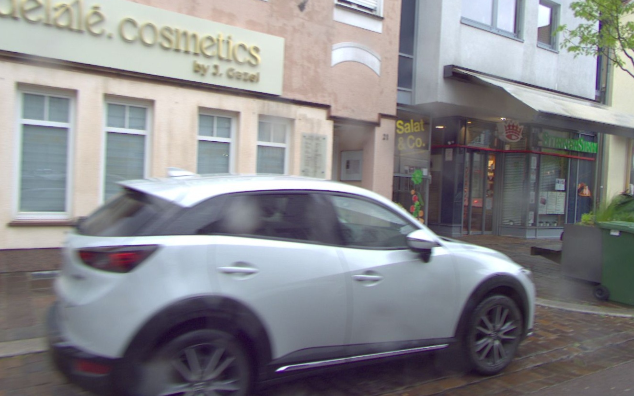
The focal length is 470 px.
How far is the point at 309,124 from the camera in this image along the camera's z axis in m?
9.03

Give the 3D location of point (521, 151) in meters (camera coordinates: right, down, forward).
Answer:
(5.52, -1.24, 13.15)

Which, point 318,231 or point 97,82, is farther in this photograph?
point 97,82

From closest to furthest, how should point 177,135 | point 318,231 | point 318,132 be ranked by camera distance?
point 318,231, point 177,135, point 318,132

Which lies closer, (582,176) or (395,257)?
(395,257)

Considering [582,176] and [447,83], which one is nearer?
[447,83]

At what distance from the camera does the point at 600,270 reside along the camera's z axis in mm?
6772

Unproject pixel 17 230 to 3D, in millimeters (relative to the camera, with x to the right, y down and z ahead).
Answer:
(-4162, 433, 6328)

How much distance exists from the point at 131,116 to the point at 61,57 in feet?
4.19

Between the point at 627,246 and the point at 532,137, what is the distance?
23.7 feet

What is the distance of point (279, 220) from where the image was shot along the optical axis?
3.03 m

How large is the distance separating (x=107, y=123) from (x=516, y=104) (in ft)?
31.1

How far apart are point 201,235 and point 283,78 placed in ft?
20.9

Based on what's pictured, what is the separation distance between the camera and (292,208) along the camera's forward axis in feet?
10.3

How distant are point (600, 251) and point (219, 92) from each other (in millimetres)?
6223

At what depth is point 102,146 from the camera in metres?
7.05

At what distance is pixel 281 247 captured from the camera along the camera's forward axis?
2970 millimetres

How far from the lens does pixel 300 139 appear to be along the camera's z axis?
8.97 metres

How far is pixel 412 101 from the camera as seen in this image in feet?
36.4

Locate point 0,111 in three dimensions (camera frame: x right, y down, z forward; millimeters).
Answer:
(-4277, -1121, 6118)

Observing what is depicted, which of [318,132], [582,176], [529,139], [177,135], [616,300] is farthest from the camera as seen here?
[582,176]

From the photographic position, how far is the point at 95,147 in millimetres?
6843

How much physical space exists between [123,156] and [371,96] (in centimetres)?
514
